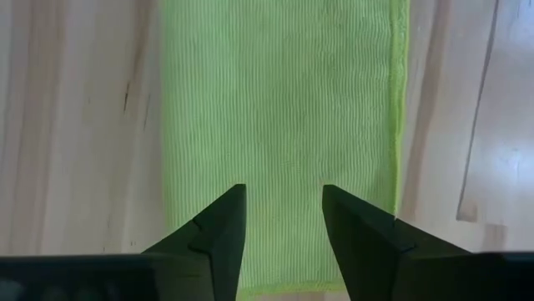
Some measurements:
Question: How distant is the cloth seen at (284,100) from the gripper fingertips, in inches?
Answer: 3.1

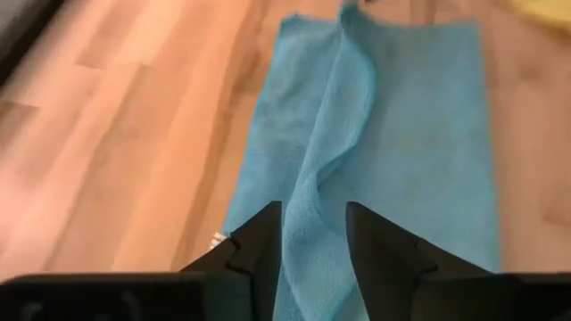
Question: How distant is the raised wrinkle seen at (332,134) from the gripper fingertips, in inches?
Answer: 5.8

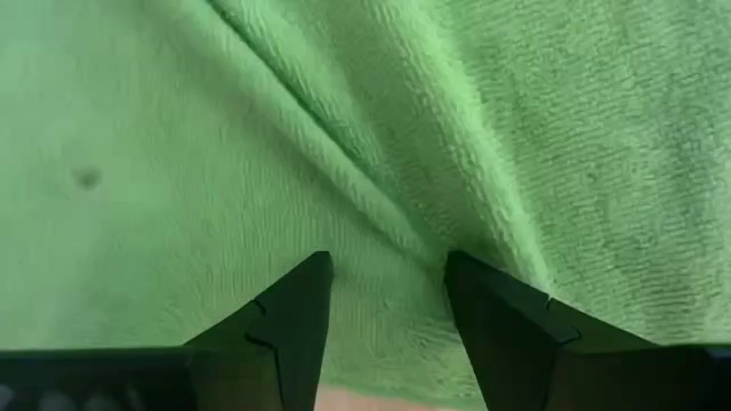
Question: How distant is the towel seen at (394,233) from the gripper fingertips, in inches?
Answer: 0.6

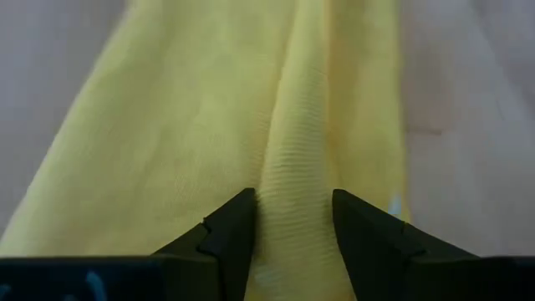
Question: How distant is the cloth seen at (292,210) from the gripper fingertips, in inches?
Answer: 0.2

